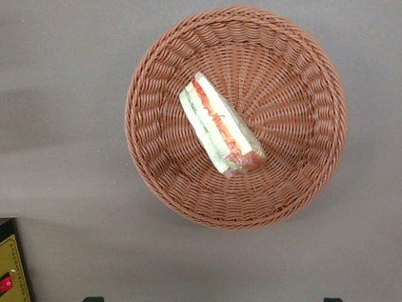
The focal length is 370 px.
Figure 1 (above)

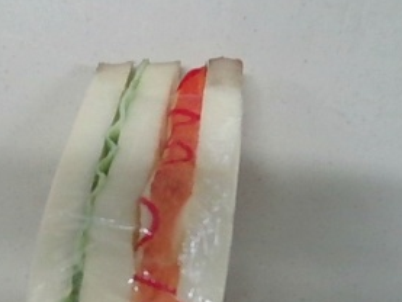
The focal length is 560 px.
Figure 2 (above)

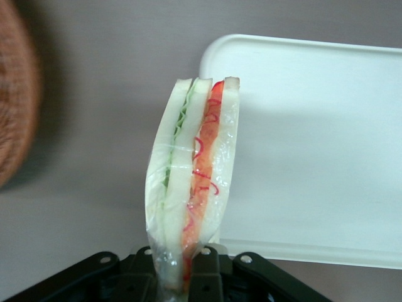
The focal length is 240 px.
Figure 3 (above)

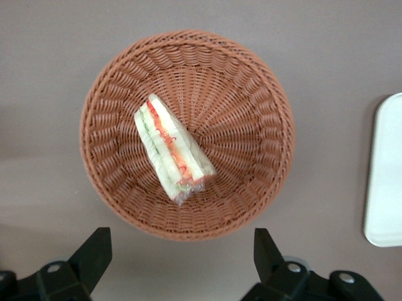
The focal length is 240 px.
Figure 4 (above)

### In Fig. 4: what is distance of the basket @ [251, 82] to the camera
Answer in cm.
Roughly 32.7 cm.

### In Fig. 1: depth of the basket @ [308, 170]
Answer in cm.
51.0 cm, roughly.

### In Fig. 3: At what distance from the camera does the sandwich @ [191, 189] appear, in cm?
The depth is 11.7 cm.

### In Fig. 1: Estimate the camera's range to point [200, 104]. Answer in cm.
48.3 cm.

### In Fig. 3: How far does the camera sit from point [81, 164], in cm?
Point [81, 164] sits about 29.6 cm away.

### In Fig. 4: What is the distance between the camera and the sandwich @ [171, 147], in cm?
The camera is 28.9 cm from the sandwich @ [171, 147].

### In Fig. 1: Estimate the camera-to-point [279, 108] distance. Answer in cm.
That's 51.7 cm.

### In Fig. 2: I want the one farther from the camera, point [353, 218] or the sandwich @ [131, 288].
Point [353, 218] is farther.

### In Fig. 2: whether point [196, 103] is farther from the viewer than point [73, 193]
Yes.

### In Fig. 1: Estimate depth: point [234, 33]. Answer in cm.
It's about 49.4 cm away.

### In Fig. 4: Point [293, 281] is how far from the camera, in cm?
Roughly 9.5 cm from the viewpoint.

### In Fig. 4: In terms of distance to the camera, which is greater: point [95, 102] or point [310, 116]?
It's point [310, 116].

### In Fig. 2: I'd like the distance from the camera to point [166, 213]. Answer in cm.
Depth: 12.8 cm.

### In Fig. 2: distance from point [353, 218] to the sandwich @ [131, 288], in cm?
approx 11.7 cm

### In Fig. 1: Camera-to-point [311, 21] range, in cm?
Approximately 50.4 cm.

